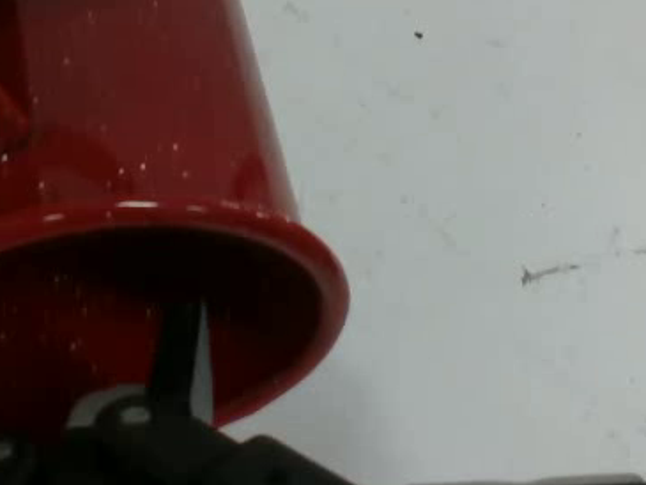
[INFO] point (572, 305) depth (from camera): 35 centimetres.
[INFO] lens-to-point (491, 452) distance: 31 centimetres.
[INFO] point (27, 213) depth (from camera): 17 centimetres.
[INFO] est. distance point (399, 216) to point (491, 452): 8 centimetres.
